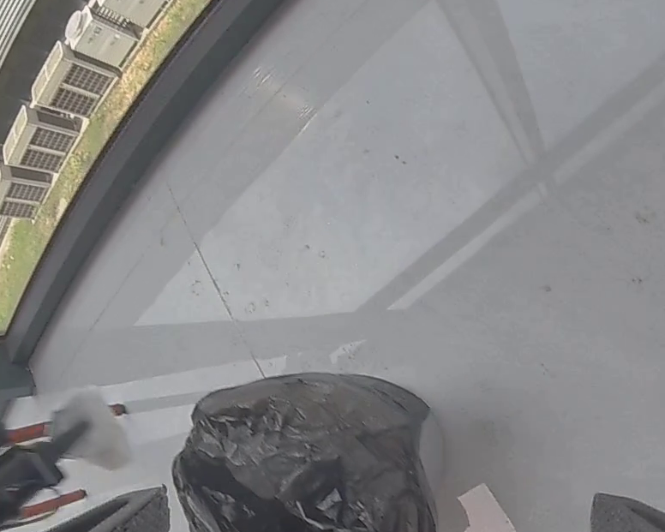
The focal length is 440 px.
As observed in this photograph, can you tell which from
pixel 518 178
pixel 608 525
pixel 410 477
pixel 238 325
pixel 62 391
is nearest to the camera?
pixel 608 525

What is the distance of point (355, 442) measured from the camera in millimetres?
333

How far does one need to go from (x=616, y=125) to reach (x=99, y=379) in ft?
3.425

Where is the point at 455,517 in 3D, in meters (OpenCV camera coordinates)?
(0.151, 0.321, 0.504)

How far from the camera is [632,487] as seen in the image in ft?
1.296

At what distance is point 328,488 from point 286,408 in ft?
0.239

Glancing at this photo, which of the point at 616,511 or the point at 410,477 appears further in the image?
the point at 410,477

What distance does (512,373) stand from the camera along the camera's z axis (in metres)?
0.481

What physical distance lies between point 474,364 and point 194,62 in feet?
2.172

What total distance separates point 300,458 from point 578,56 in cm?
52.5

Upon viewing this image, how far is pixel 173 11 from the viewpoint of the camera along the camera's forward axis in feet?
2.305

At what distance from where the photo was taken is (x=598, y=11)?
1.446 feet

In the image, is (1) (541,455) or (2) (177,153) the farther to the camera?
(2) (177,153)

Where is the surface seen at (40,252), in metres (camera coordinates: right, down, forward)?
(-0.682, -0.038, 0.955)

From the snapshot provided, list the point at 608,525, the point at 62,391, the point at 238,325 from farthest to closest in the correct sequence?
the point at 62,391 → the point at 238,325 → the point at 608,525

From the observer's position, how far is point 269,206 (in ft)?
2.243

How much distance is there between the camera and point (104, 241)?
92.3 cm

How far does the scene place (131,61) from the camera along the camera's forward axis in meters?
0.739

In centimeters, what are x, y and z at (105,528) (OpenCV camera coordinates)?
(-4.3, 4.7, 7.0)

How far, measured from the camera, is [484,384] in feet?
1.637

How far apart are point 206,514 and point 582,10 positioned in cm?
69.6

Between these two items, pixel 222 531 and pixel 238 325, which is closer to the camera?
pixel 222 531

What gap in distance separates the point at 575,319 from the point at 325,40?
535mm
